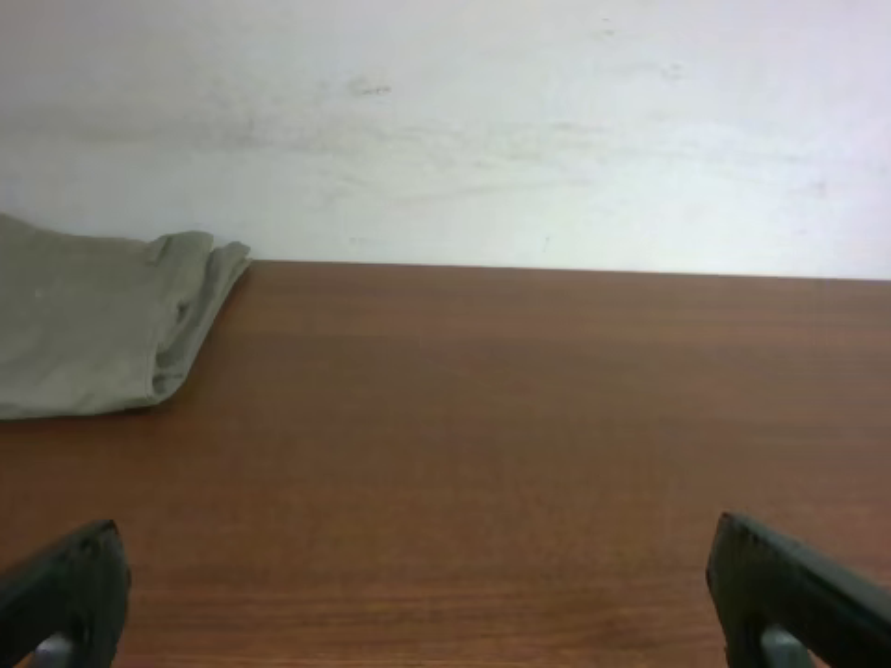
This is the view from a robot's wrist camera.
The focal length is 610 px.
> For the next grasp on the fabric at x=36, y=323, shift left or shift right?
Left.
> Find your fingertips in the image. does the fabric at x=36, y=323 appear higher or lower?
Higher.
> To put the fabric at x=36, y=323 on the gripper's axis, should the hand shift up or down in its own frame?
Down.
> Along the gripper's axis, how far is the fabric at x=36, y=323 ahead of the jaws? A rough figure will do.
Roughly 33 centimeters.
